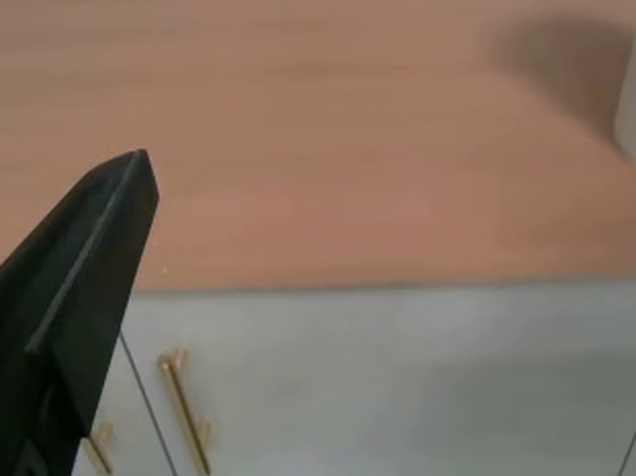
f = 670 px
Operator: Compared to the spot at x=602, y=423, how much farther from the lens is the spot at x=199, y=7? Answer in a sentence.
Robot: The spot at x=199, y=7 is farther by 20.0 cm.
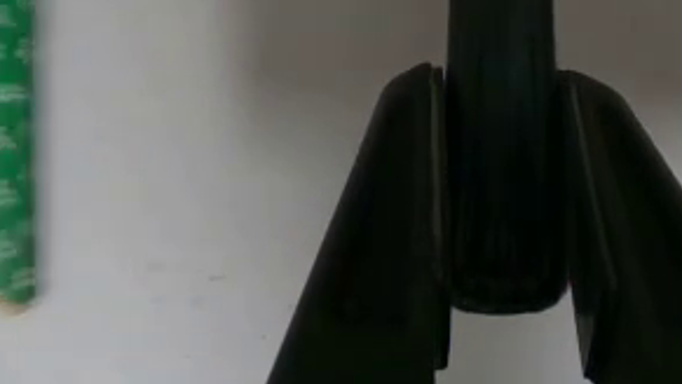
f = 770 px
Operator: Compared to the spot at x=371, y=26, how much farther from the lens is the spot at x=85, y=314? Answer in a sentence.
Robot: The spot at x=85, y=314 is farther by 3.1 cm.
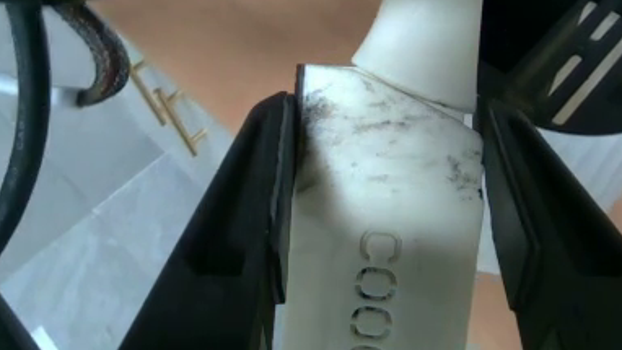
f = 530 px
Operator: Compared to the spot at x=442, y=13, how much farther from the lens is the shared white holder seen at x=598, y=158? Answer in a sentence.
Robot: The shared white holder seen at x=598, y=158 is farther by 15.0 cm.
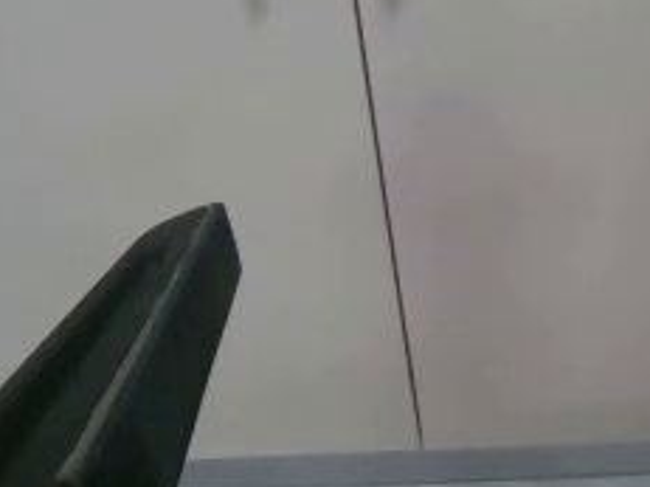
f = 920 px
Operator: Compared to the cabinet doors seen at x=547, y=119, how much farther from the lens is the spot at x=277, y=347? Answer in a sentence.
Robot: The spot at x=277, y=347 is farther by 16.3 cm.
